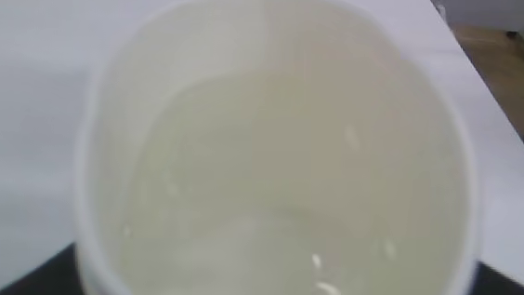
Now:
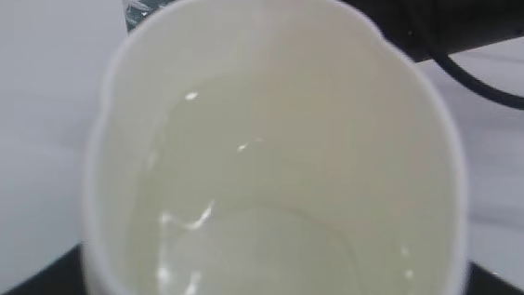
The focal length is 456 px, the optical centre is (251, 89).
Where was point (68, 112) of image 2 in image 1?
out of view
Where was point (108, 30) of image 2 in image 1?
out of view
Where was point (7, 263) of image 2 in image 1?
out of view
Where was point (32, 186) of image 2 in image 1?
out of view
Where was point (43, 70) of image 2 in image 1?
out of view
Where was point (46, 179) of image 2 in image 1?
out of view
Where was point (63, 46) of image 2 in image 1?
out of view
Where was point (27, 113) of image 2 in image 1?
out of view
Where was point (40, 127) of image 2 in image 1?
out of view
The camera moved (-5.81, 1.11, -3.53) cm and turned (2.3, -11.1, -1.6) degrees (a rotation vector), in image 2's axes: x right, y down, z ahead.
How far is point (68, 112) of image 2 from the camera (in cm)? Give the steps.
In image 1: out of view, so can't triangulate
Depth ≈ 28.7 cm
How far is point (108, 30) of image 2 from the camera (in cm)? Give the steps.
In image 1: out of view, so can't triangulate
Depth ≈ 38.3 cm
